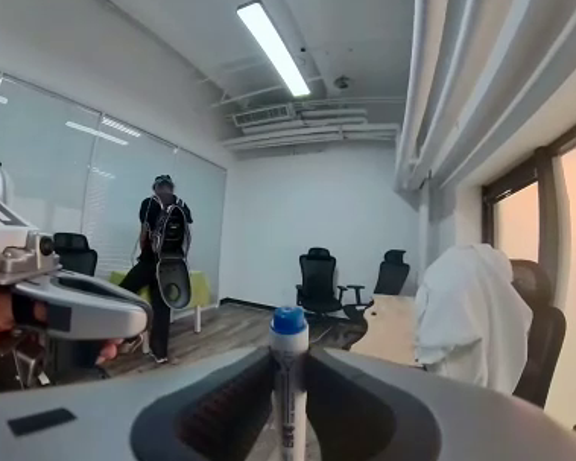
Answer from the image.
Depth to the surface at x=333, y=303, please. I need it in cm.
Roughly 273 centimeters.
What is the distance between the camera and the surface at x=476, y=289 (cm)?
Roughly 54 centimeters.
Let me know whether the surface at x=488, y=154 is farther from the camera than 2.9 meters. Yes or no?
No.
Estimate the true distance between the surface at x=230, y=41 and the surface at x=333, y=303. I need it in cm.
Roughly 332 centimeters.
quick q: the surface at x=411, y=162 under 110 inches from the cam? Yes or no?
Yes.
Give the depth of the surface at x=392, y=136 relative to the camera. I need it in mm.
Roughly 2762 millimeters.
